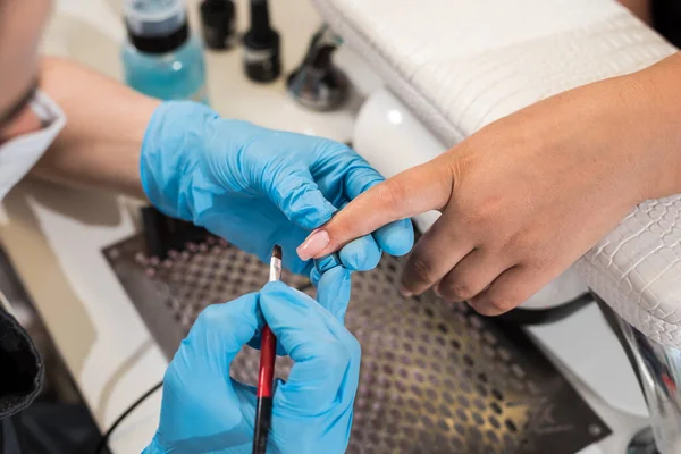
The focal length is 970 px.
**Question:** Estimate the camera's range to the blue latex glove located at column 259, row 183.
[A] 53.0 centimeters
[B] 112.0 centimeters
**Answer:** [A]

